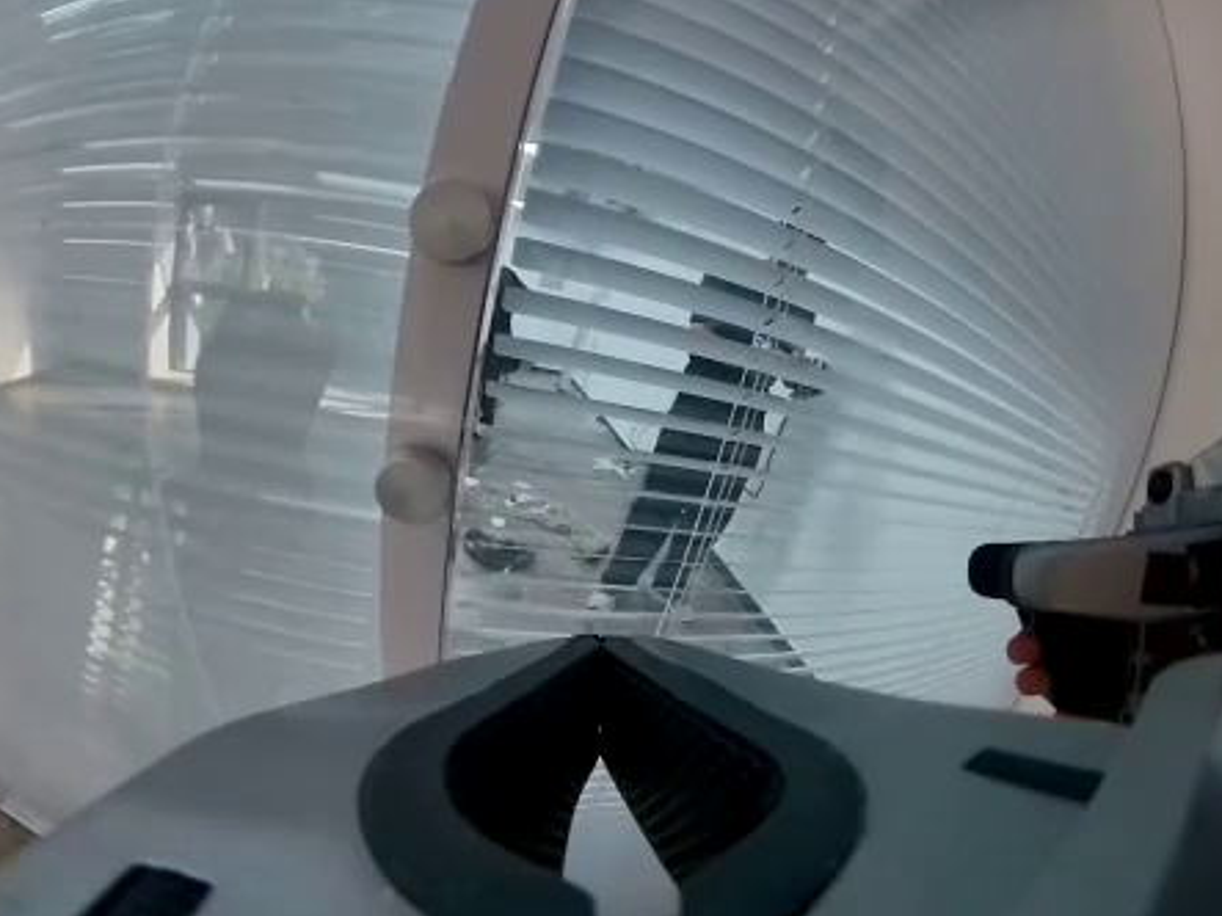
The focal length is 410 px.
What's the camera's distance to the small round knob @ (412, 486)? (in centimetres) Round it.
approx. 17 centimetres

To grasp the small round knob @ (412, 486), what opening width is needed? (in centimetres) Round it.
approx. 3 centimetres

